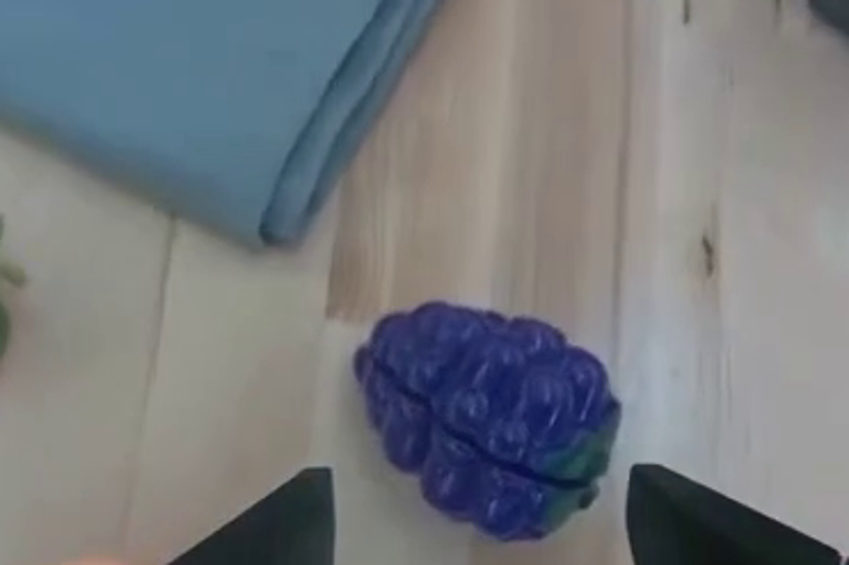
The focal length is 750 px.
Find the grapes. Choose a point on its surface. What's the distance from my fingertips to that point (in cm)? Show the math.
Where the fingertips would meet: at (484, 492), depth: about 10.9 cm
Grapes: at (483, 417), depth: about 15.0 cm
Ahead = object depth - fingertip depth = 15.0 - 10.9 = 4.1 cm
Right of the fingertips: about 0.4 cm
Down from the fingertips: about -0.8 cm
Straight-line distance = sqrt(ahead^2 + right^2 + down^2) = sqrt(4.1^2 + 0.4^2 + (-0.8)^2) = 4.2 cm
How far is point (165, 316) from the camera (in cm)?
19.9
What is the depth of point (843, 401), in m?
0.195
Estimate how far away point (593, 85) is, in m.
0.212
